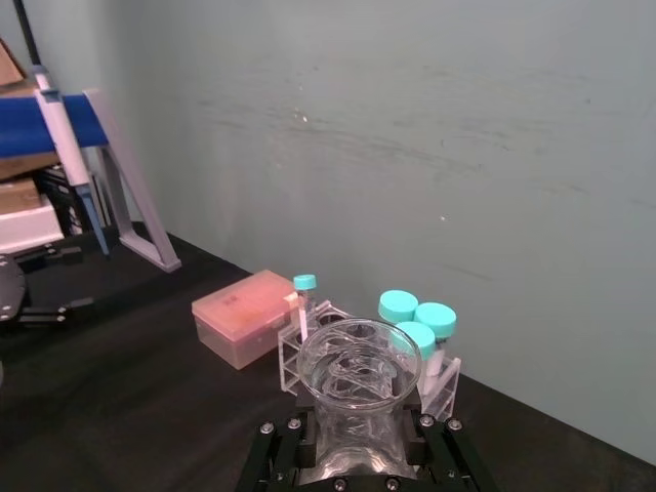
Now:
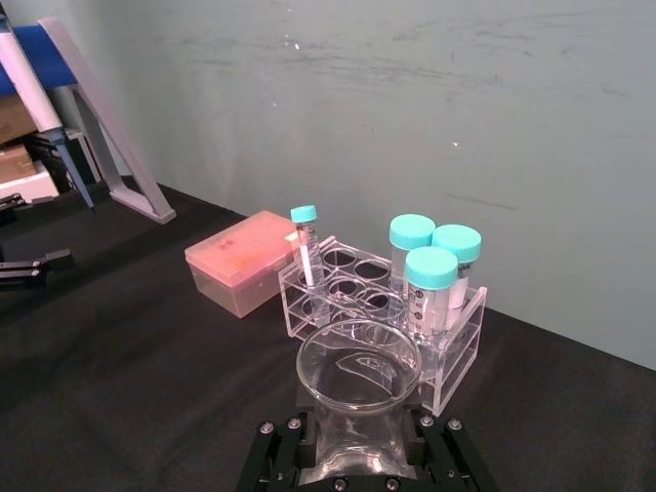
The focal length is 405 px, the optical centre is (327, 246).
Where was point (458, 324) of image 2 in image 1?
[435, 390]
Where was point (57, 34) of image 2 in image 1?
[98, 103]
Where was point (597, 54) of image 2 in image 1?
[563, 156]
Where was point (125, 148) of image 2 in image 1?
[143, 202]
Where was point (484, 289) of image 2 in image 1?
[458, 360]
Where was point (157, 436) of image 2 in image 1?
[156, 478]
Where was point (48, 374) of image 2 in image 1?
[55, 413]
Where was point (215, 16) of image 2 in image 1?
[233, 85]
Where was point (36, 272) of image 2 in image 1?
[61, 318]
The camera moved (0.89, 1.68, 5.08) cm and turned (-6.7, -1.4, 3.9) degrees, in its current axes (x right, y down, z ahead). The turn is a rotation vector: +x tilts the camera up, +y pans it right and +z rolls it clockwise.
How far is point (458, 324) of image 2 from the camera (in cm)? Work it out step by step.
In image 1: (435, 390)
Lens distortion: small
Without the rotation = (435, 390) rotated by (6.7, 1.4, -3.9) degrees = (450, 332)
Parallax in x = 450 - 458 = -8 px, too small to triangulate
Depth ≈ 27.9 cm
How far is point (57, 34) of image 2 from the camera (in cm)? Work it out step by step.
In image 1: (98, 103)
Lens distortion: small
Without the rotation = (98, 103) rotated by (6.7, 1.4, -3.9) degrees = (89, 66)
Parallax in x = 89 - 57 = 32 px
Pixels from centre = 89 - 327 = -238 px
Depth = (focal length · move right - pixels from centre · move ahead) / parallax = (405 · 0.89 - (-238) · 5.08) / 32 = (360.45 - (-1209.04)) / 32 = 1569.49 / 32 = 49.0 cm
